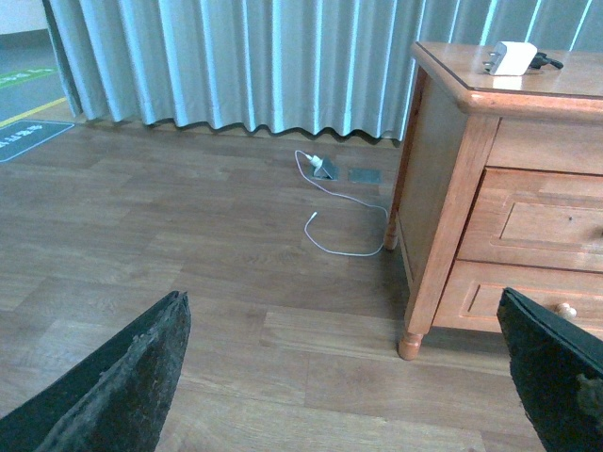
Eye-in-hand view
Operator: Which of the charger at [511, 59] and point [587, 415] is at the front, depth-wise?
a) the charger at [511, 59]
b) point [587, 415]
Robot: b
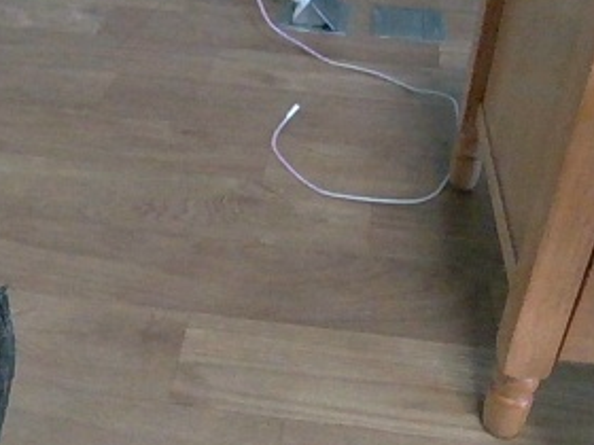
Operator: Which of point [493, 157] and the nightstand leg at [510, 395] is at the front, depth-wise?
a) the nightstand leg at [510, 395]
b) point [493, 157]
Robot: a
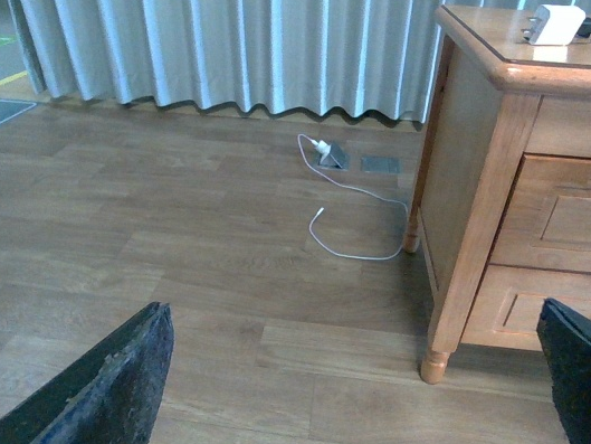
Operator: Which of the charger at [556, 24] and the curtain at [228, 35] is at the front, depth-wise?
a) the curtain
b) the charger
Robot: b
